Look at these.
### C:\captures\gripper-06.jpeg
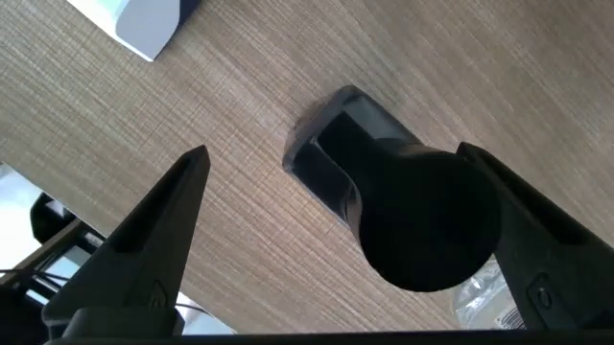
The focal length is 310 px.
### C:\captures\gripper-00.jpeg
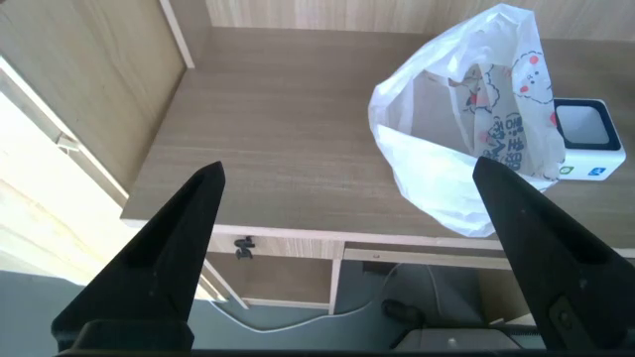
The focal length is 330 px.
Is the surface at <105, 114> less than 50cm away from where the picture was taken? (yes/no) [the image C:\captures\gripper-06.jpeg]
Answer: Yes.
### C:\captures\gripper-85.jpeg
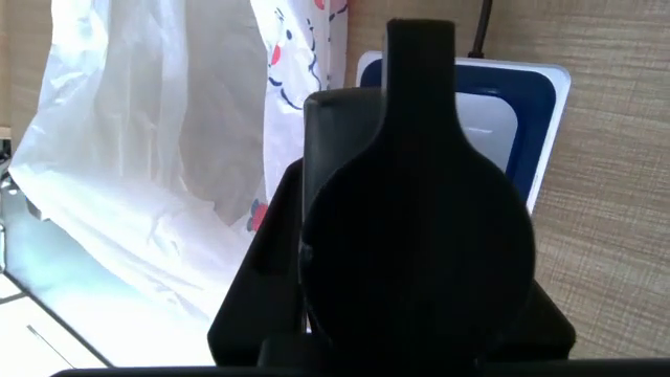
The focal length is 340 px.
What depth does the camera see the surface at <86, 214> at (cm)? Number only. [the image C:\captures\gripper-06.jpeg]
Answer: 19.3
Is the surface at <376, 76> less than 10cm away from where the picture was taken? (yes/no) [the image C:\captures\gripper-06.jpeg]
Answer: No.
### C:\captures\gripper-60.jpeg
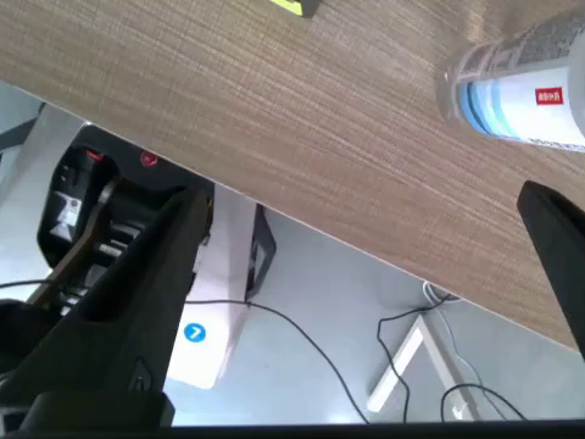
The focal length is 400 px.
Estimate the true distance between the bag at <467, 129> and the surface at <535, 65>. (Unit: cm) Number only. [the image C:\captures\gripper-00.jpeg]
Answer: 12.6
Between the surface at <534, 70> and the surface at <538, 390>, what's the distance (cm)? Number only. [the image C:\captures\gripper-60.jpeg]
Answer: 133.9
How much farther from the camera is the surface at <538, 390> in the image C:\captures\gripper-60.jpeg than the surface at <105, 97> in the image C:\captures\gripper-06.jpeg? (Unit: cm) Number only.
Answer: 96.8
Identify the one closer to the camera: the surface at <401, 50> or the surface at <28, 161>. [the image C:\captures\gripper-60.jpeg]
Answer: surface at <401, 50>
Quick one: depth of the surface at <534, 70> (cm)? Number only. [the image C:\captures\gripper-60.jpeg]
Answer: 14.5
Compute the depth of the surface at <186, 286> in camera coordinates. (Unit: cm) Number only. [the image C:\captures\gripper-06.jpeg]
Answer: 20.4
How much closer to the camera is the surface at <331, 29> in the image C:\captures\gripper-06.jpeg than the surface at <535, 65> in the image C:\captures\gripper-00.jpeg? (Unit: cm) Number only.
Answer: 28.2
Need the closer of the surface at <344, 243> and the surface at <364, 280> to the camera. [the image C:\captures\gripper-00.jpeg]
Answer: surface at <344, 243>
